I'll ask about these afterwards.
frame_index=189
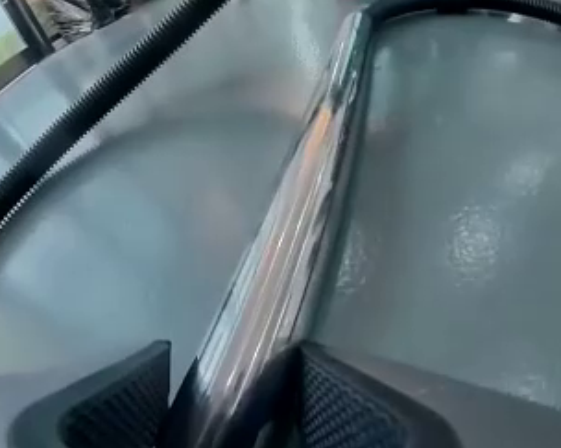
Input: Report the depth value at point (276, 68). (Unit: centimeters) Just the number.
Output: 29.0
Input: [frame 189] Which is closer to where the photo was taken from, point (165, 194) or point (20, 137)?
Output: point (165, 194)
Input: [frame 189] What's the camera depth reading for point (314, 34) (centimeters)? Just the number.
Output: 34.2
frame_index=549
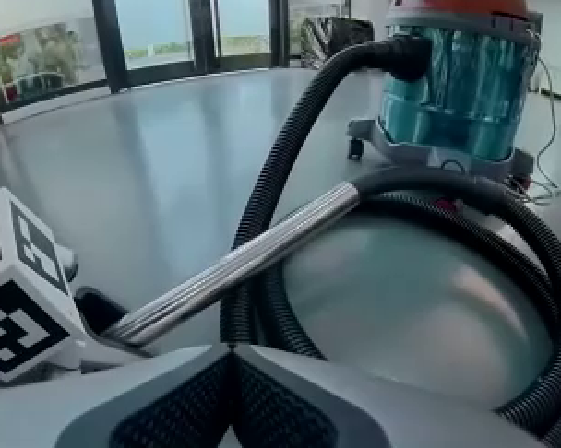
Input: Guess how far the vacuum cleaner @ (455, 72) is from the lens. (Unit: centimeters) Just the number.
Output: 41.5
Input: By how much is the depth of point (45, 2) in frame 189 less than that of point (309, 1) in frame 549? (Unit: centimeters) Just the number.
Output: 110.9
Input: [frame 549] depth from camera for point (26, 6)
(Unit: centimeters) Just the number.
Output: 113.9
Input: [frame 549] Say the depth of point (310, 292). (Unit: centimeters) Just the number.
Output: 36.4
